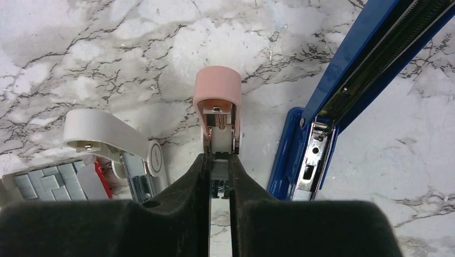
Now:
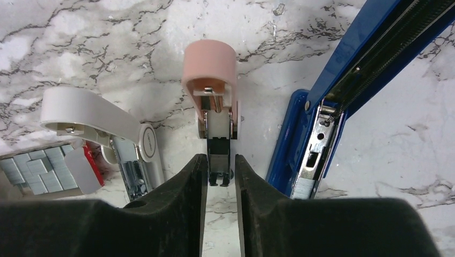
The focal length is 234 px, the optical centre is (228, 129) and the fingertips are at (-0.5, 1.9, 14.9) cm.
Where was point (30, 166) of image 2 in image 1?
[44, 182]
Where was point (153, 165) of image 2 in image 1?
[159, 179]
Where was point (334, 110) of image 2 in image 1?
[326, 126]
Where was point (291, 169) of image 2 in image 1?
[289, 182]
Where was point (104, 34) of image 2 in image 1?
[117, 60]
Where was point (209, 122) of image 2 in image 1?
[213, 138]
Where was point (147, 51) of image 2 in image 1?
[155, 74]
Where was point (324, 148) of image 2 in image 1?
[319, 161]
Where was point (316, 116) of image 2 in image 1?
[311, 132]
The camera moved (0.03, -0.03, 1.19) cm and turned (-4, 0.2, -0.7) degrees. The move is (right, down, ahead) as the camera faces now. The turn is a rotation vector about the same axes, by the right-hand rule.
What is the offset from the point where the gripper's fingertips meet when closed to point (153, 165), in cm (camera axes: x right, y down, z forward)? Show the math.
Same point in image 1: (159, 179)
Lens distortion: small
With the camera's turn undone = (159, 179) rotated by (4, -0.2, 0.7) degrees = (158, 161)
Disparity in x = 158 − 153 = 5 px, too small to triangulate
Depth ≈ 16.3 cm
Right of the camera = (x − centre x) × depth / focal length = (153 − 228) × 16.3 / 234 = -5.2 cm
Down from the camera = (y − centre y) × depth / focal length = (165 − 129) × 16.3 / 234 = 2.5 cm
From the fingertips = (right, down, depth) − fingertips = (-5.2, 2.5, 16.3) − (-0.5, 1.9, 14.9) = (-4.7, 0.6, 1.4) cm
Between the fingers? maybe
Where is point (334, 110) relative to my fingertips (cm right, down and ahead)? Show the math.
Same point in image 1: (326, 126)
Lens distortion: small
With the camera's turn undone = (326, 126) rotated by (4, -0.2, 0.7) degrees = (325, 111)
Disparity in x = 325 − 334 = -9 px, too small to triangulate
Depth ≈ 13.1 cm
Right of the camera = (x − centre x) × depth / focal length = (334 − 228) × 13.1 / 234 = 5.9 cm
Down from the camera = (y − centre y) × depth / focal length = (110 − 129) × 13.1 / 234 = -1.1 cm
From the fingertips = (right, down, depth) − fingertips = (5.9, -1.1, 13.1) − (-0.5, 1.9, 14.9) = (6.4, -3.0, -1.8) cm
Between the fingers? no
